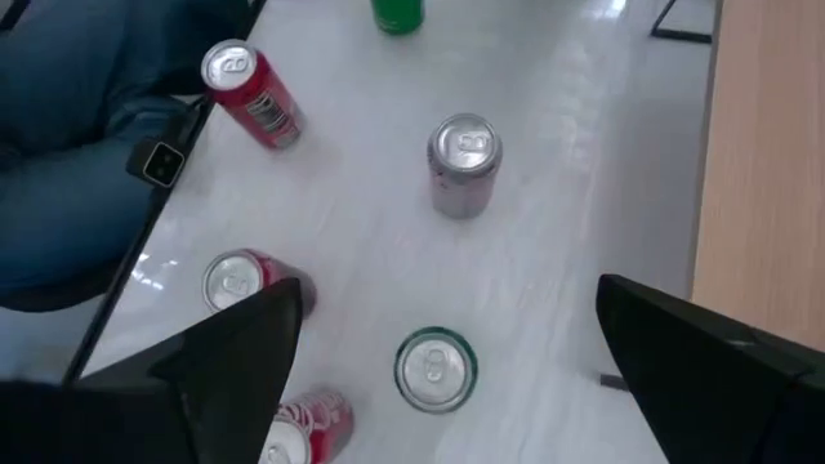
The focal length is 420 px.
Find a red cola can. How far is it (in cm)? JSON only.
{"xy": [311, 431], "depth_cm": 31.5}
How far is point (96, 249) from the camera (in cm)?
57.6
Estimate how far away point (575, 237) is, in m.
0.449
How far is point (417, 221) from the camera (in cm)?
47.0
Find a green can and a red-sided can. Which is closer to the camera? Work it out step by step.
Green can: at (405, 21), depth ≈ 50.6 cm
Red-sided can: at (250, 92), depth ≈ 40.0 cm
Compare the depths: 40.0 < 50.6
Answer: red-sided can
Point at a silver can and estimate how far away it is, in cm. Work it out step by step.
Position in the image: (465, 150)
Endpoints: (429, 166), (499, 166)
Span in the image = 499 - 429 = 70 px
Actual span ≈ 6.0 cm
Distance from the camera = focal length × actual span / span in the image = 420 × 6.0 / 70 = 36.0 cm
